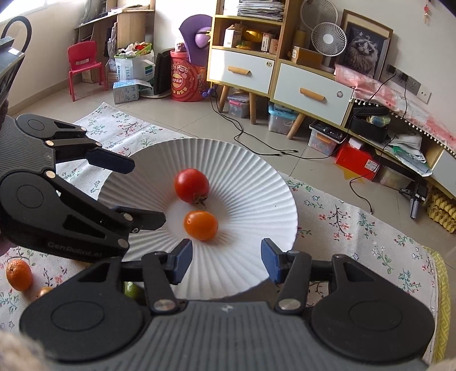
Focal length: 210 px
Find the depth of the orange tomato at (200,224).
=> 19.9 cm
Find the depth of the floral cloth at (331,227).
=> 24.7 cm
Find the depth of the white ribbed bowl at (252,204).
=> 24.1 cm
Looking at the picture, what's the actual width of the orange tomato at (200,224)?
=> 3.5 cm
